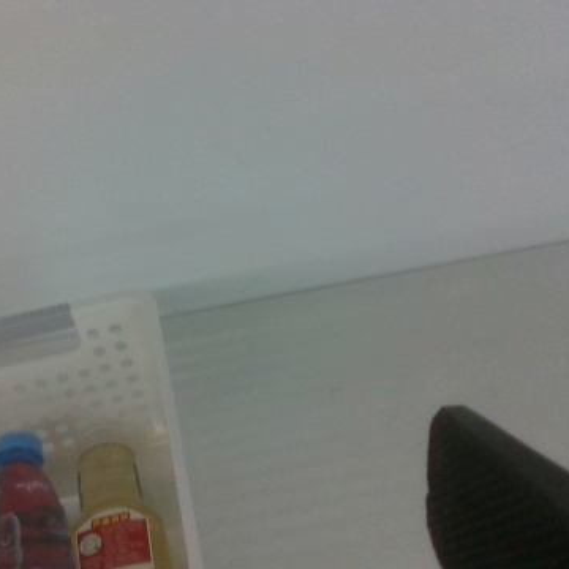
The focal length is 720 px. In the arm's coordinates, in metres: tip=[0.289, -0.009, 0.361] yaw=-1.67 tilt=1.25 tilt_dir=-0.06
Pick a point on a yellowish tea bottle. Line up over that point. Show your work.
Yellowish tea bottle: pixel (111, 506)
Spot straight below the gripper: below the image
Gap right in the image ≈ -0.097 m
Gap up in the image ≈ 0.182 m
Image right, in the arm's axes = (cos(yaw), sin(yaw)) = (cos(-1.67), sin(-1.67)) = (-0.099, -0.995)
Image up, in the arm's axes = (-sin(yaw), cos(yaw)) = (0.995, -0.099)
Move = gap right · image right + gap up · image up = -0.097 · (-0.099, -0.995) + 0.182 · (0.995, -0.099) = (0.191, 0.078) m
New position = tip + move = (0.289, -0.009) + (0.191, 0.078) = (0.480, 0.069) m
Length of the move = √(0.191² + 0.078²) = 0.206 m
Lined up before moving (within 0.02 m)? 0.206 ≥ 0.02, so no
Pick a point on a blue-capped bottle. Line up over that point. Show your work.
Blue-capped bottle: pixel (26, 498)
Spot straight below the gripper: below the image
Gap right in the image ≈ -0.135 m
Gap up in the image ≈ 0.165 m
Image right, in the arm's axes = (cos(yaw), sin(yaw)) = (cos(-1.67), sin(-1.67)) = (-0.099, -0.995)
Image up, in the arm's axes = (-sin(yaw), cos(yaw)) = (0.995, -0.099)
Move = gap right · image right + gap up · image up = -0.135 · (-0.099, -0.995) + 0.165 · (0.995, -0.099) = (0.178, 0.118) m
New position = tip + move = (0.289, -0.009) + (0.178, 0.118) = (0.467, 0.109) m
Length of the move = √(0.178² + 0.118²) = 0.214 m
Lined up before moving (within 0.02 m)? 0.214 ≥ 0.02, so no
